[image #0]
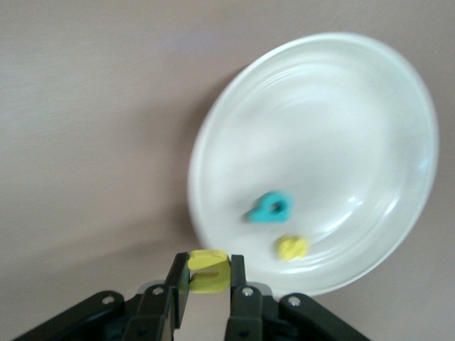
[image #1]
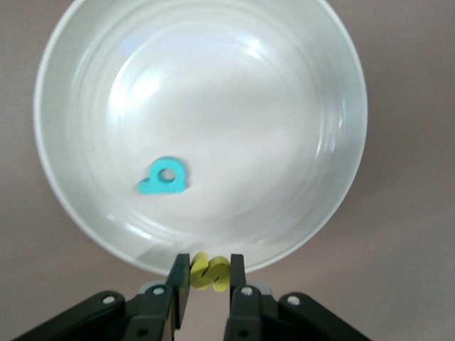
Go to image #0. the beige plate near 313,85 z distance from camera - 20.0 cm.
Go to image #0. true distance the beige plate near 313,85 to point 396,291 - 23.6 cm.
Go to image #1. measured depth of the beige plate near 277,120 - 18.8 cm.
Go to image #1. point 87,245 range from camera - 20.7 cm.
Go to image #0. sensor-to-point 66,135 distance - 18.2 cm.
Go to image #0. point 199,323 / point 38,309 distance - 12.7 cm.
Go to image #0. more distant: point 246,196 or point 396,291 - Point 396,291.
